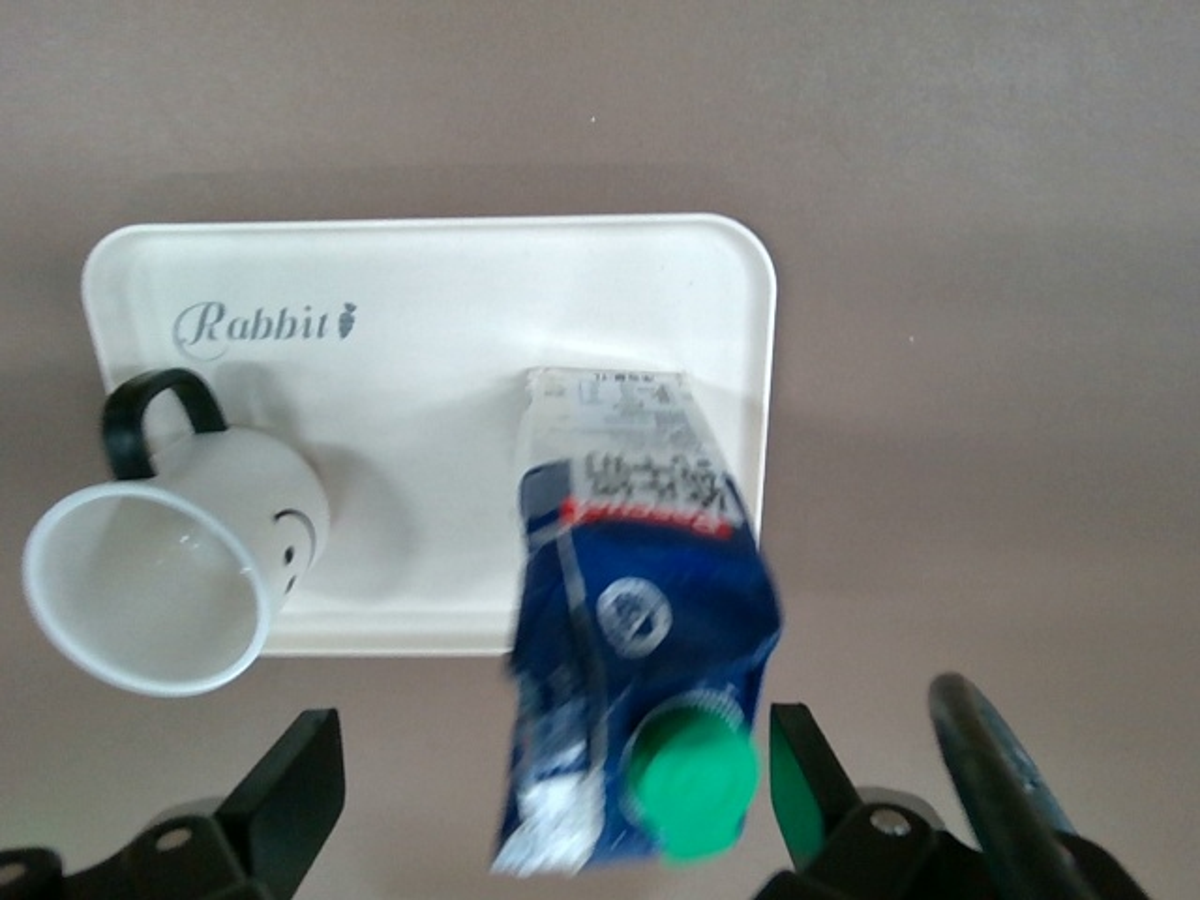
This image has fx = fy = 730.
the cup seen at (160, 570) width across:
8.2 centimetres.
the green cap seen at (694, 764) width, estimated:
2.7 centimetres.
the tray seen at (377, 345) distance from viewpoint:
33.3 centimetres.
